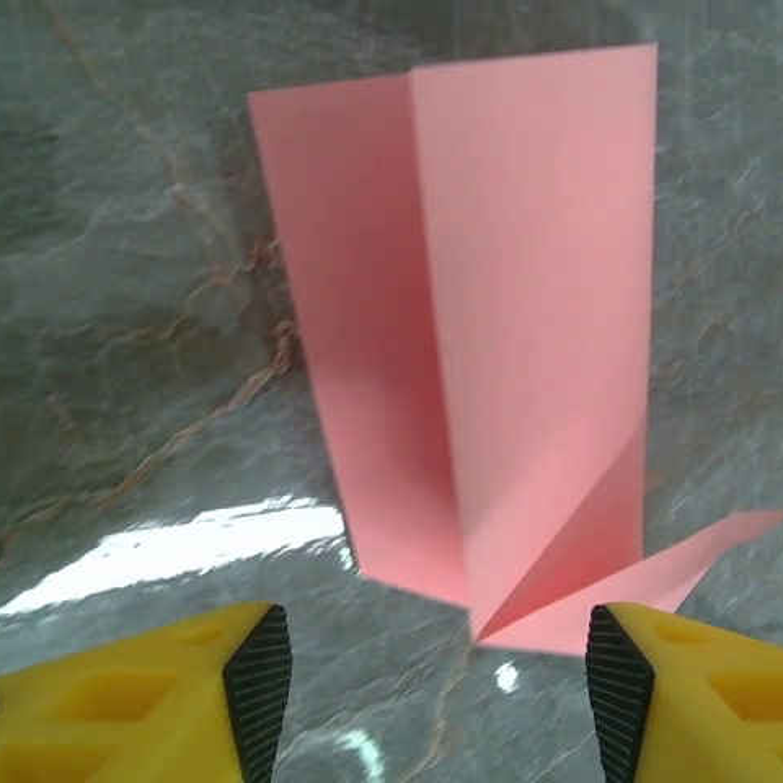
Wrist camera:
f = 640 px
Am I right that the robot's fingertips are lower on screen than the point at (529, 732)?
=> No.
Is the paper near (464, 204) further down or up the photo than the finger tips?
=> Up.
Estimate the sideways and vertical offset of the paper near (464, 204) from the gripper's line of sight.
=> Right by 0.5 centimeters; up by 5.0 centimeters.
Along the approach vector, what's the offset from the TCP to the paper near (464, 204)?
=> 6.2 centimeters.
